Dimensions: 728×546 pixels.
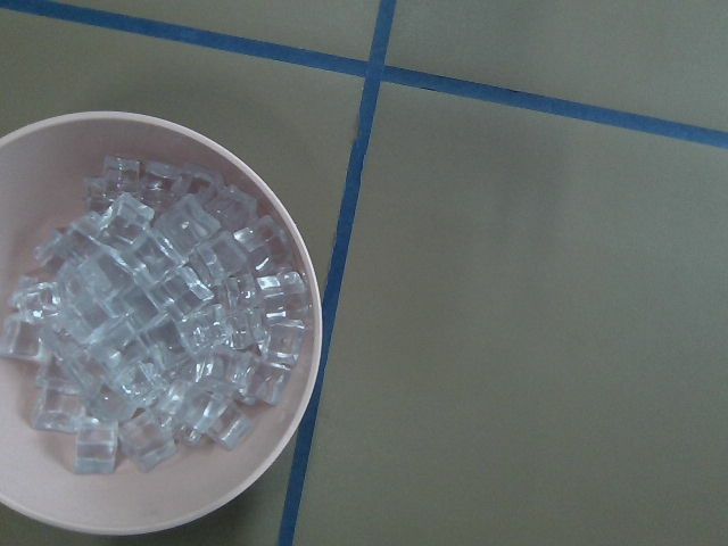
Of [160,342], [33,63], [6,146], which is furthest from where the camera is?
[33,63]

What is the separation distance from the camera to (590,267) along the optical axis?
34.3 centimetres

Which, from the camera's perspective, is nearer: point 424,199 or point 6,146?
point 6,146

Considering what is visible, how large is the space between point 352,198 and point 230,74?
11.1 centimetres

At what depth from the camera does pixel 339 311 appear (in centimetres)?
34.3

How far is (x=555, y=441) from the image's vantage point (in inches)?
13.71

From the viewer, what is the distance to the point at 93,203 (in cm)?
29.4

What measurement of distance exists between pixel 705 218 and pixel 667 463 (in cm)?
16.4

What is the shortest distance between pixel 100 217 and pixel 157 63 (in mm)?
114

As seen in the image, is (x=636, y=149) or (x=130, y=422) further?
(x=636, y=149)

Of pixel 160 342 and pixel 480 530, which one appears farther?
pixel 480 530

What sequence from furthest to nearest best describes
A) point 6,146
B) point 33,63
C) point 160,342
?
1. point 33,63
2. point 160,342
3. point 6,146

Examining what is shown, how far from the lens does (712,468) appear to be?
0.350m

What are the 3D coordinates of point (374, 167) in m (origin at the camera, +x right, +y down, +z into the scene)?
(0.006, -0.067, 0.339)

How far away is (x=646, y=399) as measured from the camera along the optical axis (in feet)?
1.141

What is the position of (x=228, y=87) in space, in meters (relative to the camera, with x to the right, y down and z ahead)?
(-0.088, -0.118, 0.336)

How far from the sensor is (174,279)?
28.5cm

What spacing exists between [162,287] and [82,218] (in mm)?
58

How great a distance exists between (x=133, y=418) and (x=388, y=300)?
16.5 cm

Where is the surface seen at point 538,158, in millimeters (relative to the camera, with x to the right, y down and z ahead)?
(112, -73, 340)

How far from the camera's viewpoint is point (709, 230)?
34.3cm

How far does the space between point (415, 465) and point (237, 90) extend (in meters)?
0.270

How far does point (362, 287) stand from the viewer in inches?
13.49
